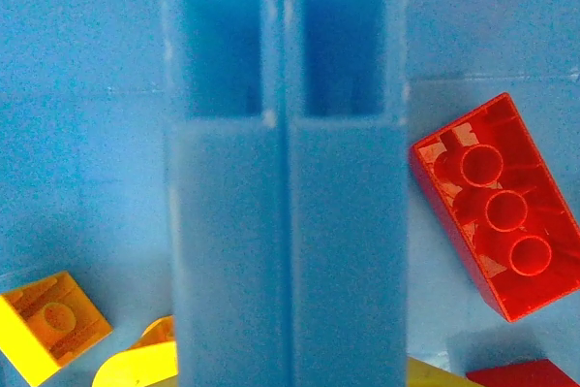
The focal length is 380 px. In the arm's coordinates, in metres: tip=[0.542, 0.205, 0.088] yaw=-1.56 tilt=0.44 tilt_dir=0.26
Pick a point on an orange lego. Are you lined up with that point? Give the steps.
Orange lego: pixel (45, 322)
Going straight down, the gripper lands at: (322, 306)
Error right in the picture: about -0.100 m
Error up in the picture: about -0.001 m
Picture right, in the arm's axes = (cos(yaw), sin(yaw)) = (cos(-1.56), sin(-1.56)) = (0.011, -1.000)
Picture up, in the arm's axes = (-sin(yaw), cos(yaw)) = (1.000, 0.011)
Move = error right * picture right + error up * picture up = -0.100 * (0.011, -1.000) + (-0.001) * (1.000, 0.011) = (-0.002, 0.100) m
Goal = tip + move = (0.542, 0.205) + (-0.002, 0.100) = (0.540, 0.305) m
Length of the move = sqrt((-0.002)^2 + 0.100^2) = 0.100 m
Lined up (within 0.02 m)? 0.100 >= 0.02, so no
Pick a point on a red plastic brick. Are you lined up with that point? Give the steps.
Red plastic brick: pixel (482, 175)
Going straight down, the gripper lands at: (322, 306)
Error right in the picture: about 0.056 m
Error up in the picture: about 0.048 m
Picture right, in the arm's axes = (cos(yaw), sin(yaw)) = (cos(-1.56), sin(-1.56)) = (0.011, -1.000)
Picture up, in the arm's axes = (-sin(yaw), cos(yaw)) = (1.000, 0.011)
Move = error right * picture right + error up * picture up = 0.056 * (0.011, -1.000) + 0.048 * (1.000, 0.011) = (0.049, -0.055) m
Goal = tip + move = (0.542, 0.205) + (0.049, -0.055) = (0.591, 0.150) m
Length of the move = sqrt(0.049^2 + (-0.055)^2) = 0.074 m
Lined up (within 0.02 m)? 0.074 >= 0.02, so no
